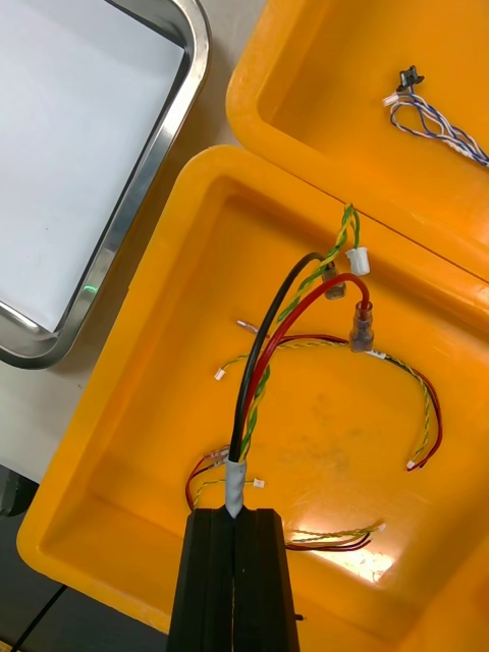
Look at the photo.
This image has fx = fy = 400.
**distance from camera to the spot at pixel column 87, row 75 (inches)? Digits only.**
10.1

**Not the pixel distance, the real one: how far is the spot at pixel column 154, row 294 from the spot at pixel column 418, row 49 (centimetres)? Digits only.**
21.5

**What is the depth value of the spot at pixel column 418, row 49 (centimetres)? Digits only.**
23.9

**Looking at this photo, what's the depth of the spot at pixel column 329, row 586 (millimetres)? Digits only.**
338

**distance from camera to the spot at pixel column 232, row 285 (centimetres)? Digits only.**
28.3

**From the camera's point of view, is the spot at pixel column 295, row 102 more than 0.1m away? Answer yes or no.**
yes

